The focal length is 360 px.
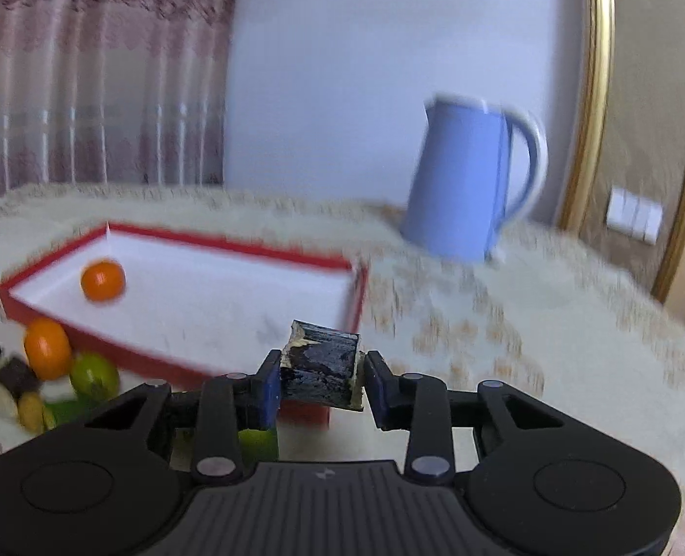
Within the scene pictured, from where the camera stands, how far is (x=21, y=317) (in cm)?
22.0

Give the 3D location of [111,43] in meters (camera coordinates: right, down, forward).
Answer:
(-0.662, -0.685, 0.740)

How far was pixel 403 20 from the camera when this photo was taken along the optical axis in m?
0.902

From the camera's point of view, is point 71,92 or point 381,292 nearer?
point 381,292

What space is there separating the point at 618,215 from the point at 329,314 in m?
0.865

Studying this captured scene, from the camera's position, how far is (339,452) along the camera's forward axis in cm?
19.8

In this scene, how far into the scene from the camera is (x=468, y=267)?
0.479m

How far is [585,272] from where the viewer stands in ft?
1.753

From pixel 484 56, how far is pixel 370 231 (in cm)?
73.4

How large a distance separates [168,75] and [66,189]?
68.0cm

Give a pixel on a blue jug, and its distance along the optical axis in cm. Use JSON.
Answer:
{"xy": [469, 181], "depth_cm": 46.3}

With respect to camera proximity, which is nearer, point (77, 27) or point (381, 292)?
point (381, 292)

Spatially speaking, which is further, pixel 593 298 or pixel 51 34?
pixel 51 34

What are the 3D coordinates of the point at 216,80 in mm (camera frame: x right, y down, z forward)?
(-474, -754, 1190)

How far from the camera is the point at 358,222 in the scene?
1.922 ft

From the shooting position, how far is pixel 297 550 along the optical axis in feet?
0.128

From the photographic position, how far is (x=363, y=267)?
351mm

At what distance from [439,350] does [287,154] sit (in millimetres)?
1093
